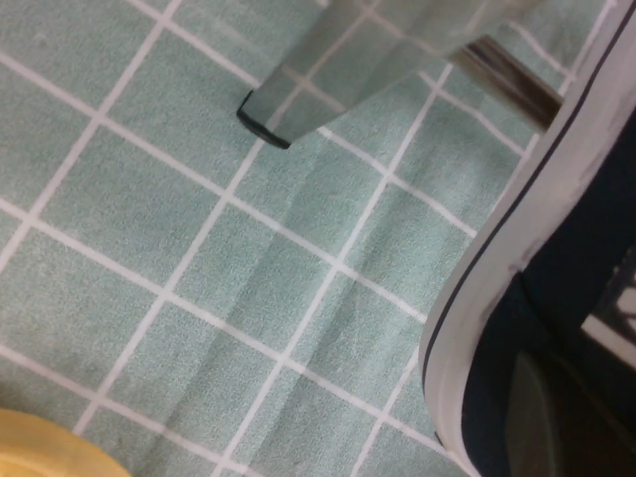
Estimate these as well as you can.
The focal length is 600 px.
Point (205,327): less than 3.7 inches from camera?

No

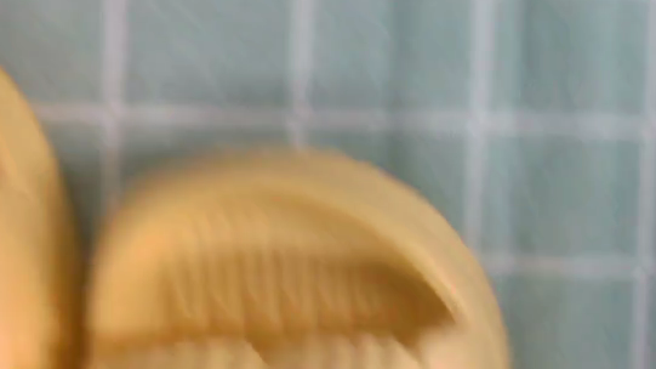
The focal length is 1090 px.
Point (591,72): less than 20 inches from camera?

Yes

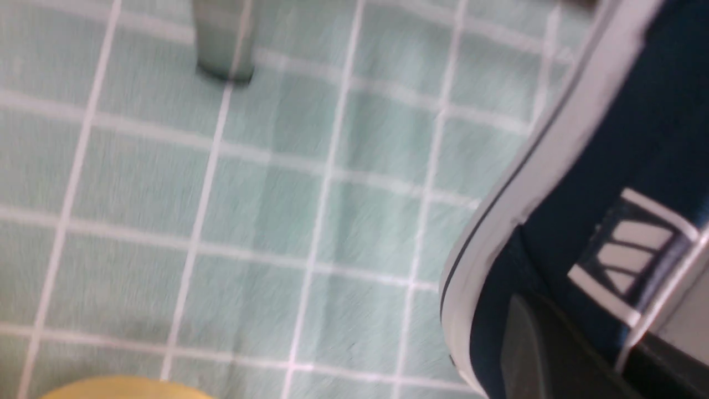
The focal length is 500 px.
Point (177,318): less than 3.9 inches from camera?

No

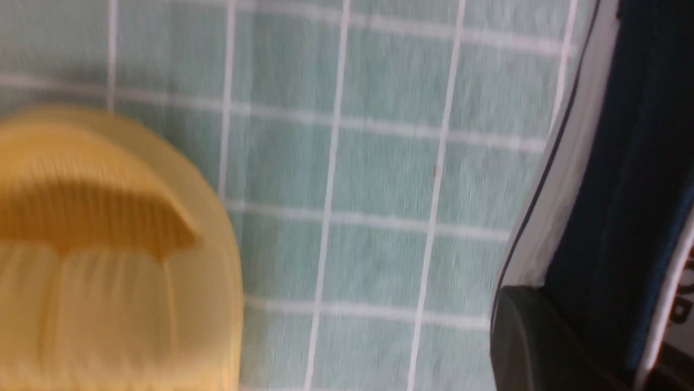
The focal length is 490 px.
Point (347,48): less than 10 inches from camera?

Yes

